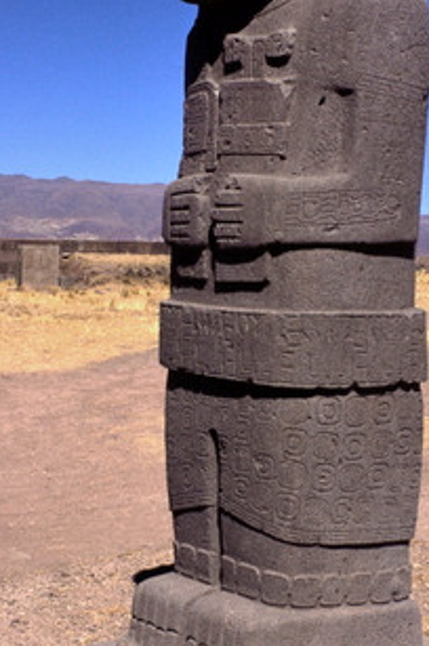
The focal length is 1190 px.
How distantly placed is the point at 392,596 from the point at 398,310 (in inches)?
41.8

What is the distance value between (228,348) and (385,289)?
627 mm

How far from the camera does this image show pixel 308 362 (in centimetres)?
416

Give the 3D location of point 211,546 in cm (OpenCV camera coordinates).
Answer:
(-1, 85, 455)

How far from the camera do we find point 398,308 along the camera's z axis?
4438mm

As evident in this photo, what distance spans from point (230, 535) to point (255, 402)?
1.83 ft

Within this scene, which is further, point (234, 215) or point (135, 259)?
point (135, 259)

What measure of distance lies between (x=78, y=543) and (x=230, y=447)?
4007mm

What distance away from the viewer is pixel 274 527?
4255 millimetres

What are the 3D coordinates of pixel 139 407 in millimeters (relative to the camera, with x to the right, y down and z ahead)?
(-847, 954, 13480)

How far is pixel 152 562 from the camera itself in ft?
25.2

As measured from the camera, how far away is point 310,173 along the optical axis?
4268 mm

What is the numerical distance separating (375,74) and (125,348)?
14980 mm

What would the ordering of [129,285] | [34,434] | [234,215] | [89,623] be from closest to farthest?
[234,215], [89,623], [34,434], [129,285]

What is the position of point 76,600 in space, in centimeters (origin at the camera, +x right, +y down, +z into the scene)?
(-80, 162, 695)

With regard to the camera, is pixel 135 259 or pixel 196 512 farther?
pixel 135 259

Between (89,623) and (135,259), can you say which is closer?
(89,623)

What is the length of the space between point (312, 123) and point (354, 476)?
1.28 metres

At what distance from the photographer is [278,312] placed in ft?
13.7

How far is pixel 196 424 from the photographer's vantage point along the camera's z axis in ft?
14.9

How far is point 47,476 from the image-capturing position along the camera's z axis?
33.4ft

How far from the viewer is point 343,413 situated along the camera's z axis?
14.0 ft

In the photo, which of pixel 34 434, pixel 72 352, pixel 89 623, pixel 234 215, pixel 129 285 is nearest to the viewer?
pixel 234 215
